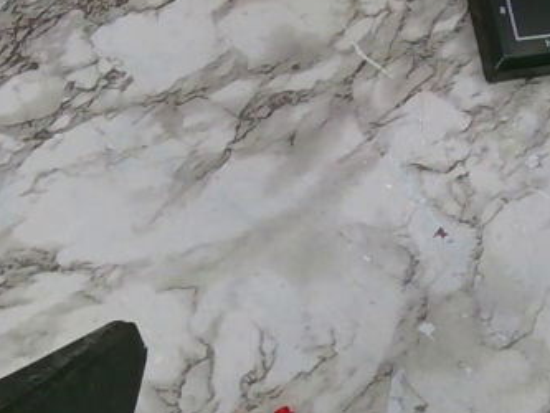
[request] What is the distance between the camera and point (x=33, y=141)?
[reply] About 13.5 inches.
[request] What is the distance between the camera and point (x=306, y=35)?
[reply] About 14.1 inches.
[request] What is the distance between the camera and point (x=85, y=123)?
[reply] About 13.6 inches.
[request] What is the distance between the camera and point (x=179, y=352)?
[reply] About 12.8 inches.
